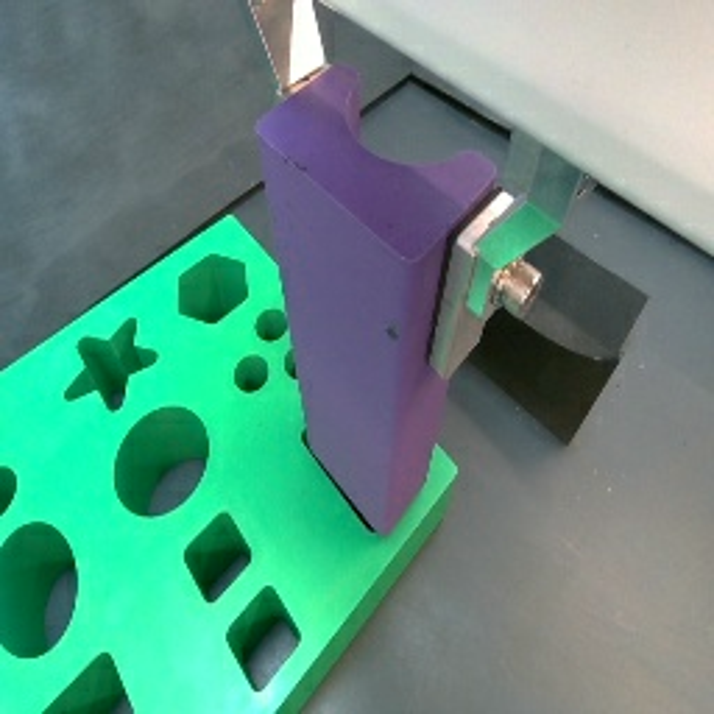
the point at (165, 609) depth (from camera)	20.8 centimetres
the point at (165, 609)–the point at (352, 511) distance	9.7 centimetres
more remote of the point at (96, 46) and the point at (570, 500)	The point at (96, 46)
